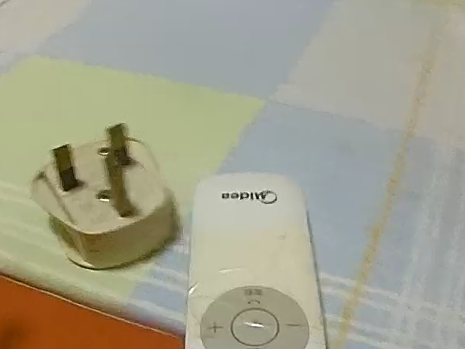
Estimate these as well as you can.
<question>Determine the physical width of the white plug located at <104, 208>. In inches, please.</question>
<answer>1.7 inches</answer>
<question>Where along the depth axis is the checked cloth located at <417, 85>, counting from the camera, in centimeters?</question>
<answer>30.1 centimeters</answer>
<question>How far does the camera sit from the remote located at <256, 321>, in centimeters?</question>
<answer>15.4 centimeters</answer>
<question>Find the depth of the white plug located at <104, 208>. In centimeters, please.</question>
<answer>20.1 centimeters</answer>
